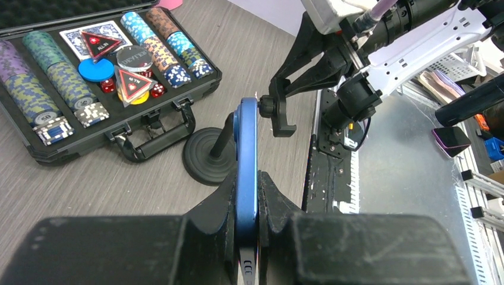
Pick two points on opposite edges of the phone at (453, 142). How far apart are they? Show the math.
Actual span ~ 8.8 cm
Edges: (443, 128), (461, 152)
Apparent span = sqrt((461 - 443)**2 + (152 - 128)**2) = 30 px
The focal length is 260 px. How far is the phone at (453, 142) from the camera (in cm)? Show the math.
Depth = focal length * actual span / apparent span = 260 * 8.8 / 30 = 76.3 cm
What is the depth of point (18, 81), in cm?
35.1
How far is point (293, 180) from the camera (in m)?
0.531
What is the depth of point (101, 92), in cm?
40.4
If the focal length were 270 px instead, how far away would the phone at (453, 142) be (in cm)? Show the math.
Depth = focal length * actual span / apparent span = 270 * 8.8 / 30 = 79.2 cm
